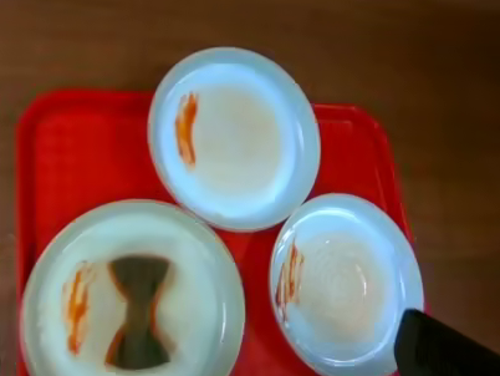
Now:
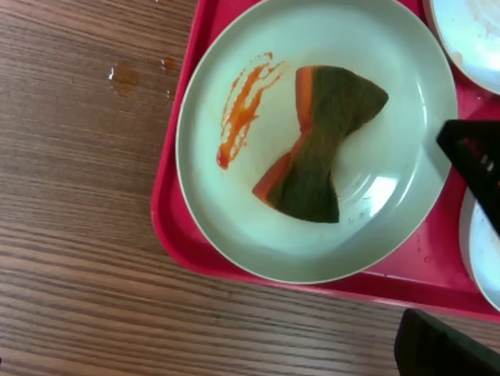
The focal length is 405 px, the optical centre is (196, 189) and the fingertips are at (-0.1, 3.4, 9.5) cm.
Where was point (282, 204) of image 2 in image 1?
[125, 365]
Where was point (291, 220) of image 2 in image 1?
[145, 374]
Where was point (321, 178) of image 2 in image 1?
[143, 334]
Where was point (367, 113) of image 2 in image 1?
[160, 277]
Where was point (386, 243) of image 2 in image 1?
[224, 369]
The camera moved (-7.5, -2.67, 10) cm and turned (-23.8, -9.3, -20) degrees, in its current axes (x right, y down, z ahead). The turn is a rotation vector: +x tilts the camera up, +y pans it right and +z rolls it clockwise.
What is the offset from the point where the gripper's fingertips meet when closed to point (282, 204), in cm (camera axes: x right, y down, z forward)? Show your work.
Match in image 1: (125, 365)
Lens distortion: small
Without the rotation = (125, 365) rotated by (23.8, 9.3, 20) degrees = (171, 168)
Parallax in x = 171 − 282 = -111 px
Pixels from centre = 171 − 196 = -25 px
Depth = (focal length × move right − pixels from centre × move ahead) ÷ parallax = (405 × (-7.5) − (-25) × 10) ÷ (-111) = (-3037.5 − (-250)) ÷ (-111) = -2787.5 ÷ (-111) = 25.1 cm
Right of the camera = (x − centre x) × depth ÷ focal length = (282 − 196) × 25.1 ÷ 405 = 5.3 cm
Down from the camera = (y − centre y) × depth ÷ focal length = (204 − 189) × 25.1 ÷ 405 = 0.9 cm
Offset = (right, down, depth) − fingertips = (5.3, 0.9, 25.1) − (-0.1, 3.4, 9.5) = (5.4, -2.5, 15.6) cm
Would closing now pinch that exact spot? no
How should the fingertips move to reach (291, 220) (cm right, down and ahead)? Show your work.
Match in image 1: (145, 374)
Lens distortion: small
Without the rotation = (145, 374) rotated by (23.8, 9.3, 20) degrees = (186, 182)
Parallax in x = 186 − 291 = -105 px
Pixels from centre = 186 − 196 = -10 px
Depth = (focal length × move right − pixels from centre × move ahead) ÷ parallax = (405 × (-7.5) − (-10) × 10) ÷ (-105) = (-3037.5 − (-100)) ÷ (-105) = -2937.5 ÷ (-105) = 28.0 cm
Right of the camera = (x − centre x) × depth ÷ focal length = (291 − 196) × 28.0 ÷ 405 = 6.6 cm
Down from the camera = (y − centre y) × depth ÷ focal length = (220 − 189) × 28.0 ÷ 405 = 2.1 cm
Offset = (right, down, depth) − fingertips = (6.6, 2.1, 28.0) − (-0.1, 3.4, 9.5) = (6.7, -1.3, 18.5) cm
Would closing now pinch that exact spot? no
